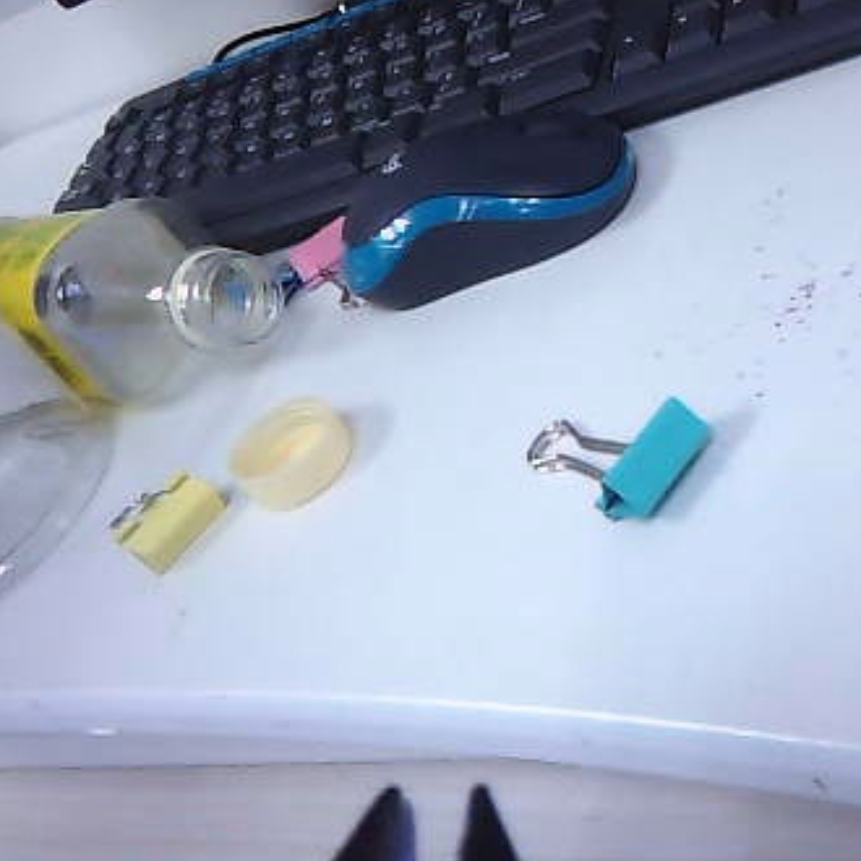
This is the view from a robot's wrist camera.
Query: For the fingertips, which is closer: the teal clip or the blue mouse?
Options: the blue mouse | the teal clip
Result: the teal clip
